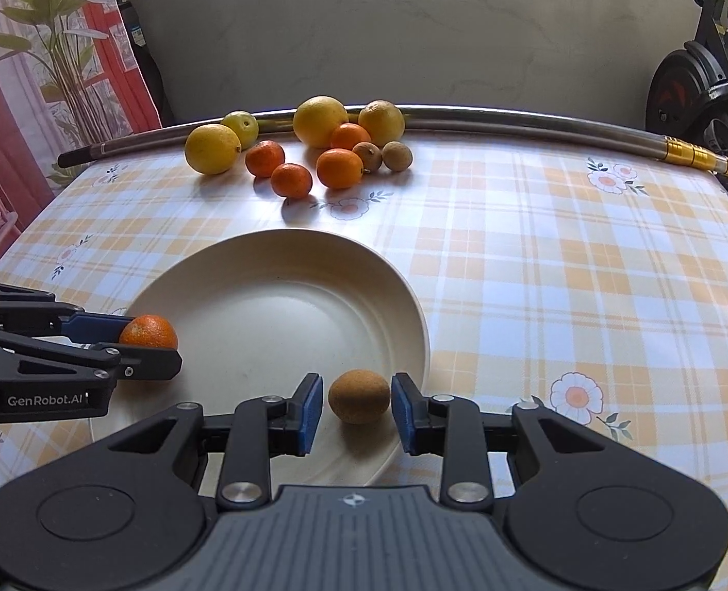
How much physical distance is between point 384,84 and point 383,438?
1.386 metres

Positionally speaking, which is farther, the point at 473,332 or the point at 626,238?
the point at 626,238

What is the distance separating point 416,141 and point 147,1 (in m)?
1.616

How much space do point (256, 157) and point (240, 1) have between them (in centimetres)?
127.1

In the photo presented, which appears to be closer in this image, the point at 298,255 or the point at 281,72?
the point at 298,255

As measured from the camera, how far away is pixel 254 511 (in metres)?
0.052

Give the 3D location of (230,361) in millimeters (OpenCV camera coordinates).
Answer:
(-78, 39, 215)

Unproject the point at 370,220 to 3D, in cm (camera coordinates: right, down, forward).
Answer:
(0.5, -5.7, 29.1)

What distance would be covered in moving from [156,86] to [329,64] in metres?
0.766

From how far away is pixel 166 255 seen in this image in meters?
0.299

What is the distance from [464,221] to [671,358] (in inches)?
6.97

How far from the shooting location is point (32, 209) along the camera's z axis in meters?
0.649

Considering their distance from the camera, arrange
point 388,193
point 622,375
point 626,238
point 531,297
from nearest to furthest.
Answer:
1. point 622,375
2. point 531,297
3. point 626,238
4. point 388,193

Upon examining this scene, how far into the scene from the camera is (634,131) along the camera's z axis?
1.039ft

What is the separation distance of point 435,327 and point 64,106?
3.254 ft

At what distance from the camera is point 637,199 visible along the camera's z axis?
27.2cm

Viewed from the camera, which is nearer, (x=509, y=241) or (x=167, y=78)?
(x=509, y=241)

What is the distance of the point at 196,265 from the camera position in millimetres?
249

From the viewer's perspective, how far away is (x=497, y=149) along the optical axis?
0.345 meters

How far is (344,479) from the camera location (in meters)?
0.156

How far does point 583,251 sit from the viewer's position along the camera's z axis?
240mm

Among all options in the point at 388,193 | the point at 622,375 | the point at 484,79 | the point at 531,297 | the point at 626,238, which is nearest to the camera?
the point at 622,375

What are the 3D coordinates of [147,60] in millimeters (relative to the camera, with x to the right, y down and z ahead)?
(-910, -989, 1208)
